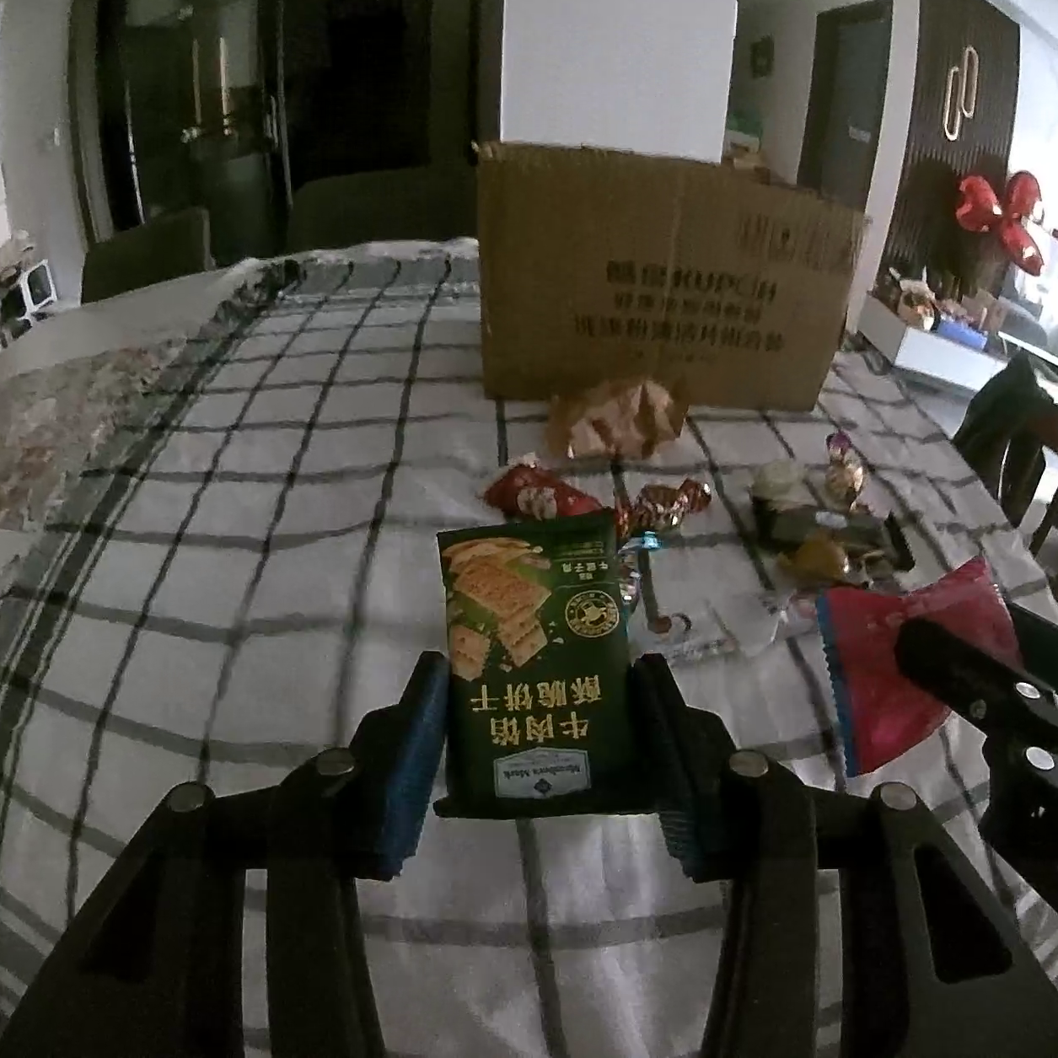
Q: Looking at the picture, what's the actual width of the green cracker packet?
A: about 40 millimeters
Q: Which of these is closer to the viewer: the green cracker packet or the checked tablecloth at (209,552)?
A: the green cracker packet
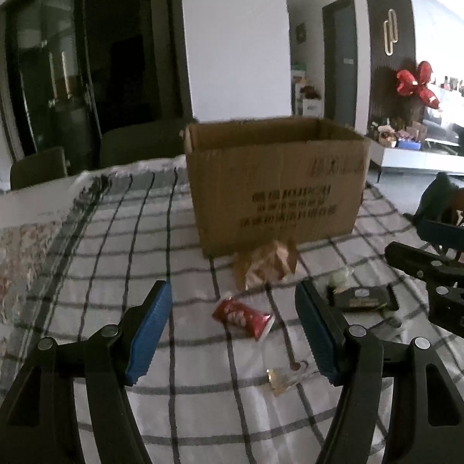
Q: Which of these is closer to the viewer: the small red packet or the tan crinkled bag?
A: the small red packet
